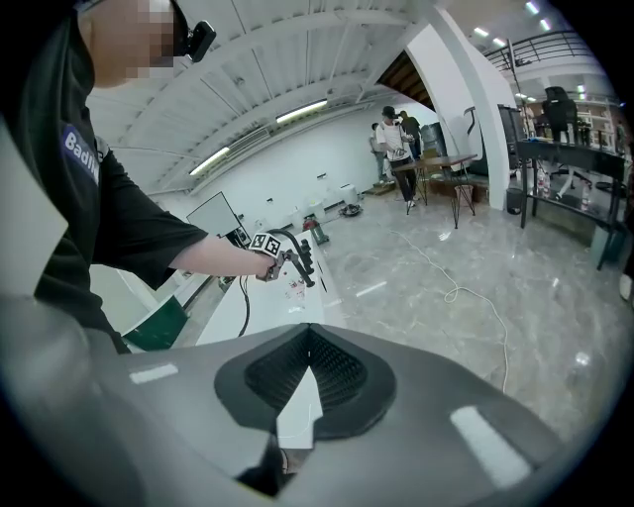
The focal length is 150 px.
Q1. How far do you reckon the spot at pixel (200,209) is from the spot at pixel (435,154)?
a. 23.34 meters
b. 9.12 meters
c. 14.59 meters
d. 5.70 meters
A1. d. 5.70 meters

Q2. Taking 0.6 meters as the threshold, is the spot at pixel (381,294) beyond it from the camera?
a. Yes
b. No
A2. a. Yes

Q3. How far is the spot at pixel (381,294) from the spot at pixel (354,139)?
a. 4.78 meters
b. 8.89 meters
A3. a. 4.78 meters

